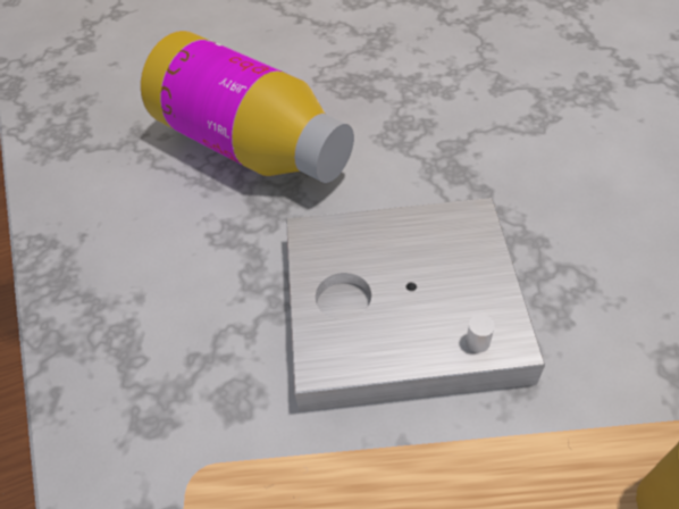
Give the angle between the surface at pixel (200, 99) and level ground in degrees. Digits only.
50

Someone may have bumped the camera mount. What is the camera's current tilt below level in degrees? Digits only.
52

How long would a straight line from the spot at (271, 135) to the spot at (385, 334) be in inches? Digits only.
4.4

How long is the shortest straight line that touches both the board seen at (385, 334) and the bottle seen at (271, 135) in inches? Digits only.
0.8

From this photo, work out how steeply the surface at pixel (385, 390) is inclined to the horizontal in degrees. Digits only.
90

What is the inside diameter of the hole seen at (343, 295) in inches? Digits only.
0.9

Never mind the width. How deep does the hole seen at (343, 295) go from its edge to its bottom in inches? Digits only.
0.3

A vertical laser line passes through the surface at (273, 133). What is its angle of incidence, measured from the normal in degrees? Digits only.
57

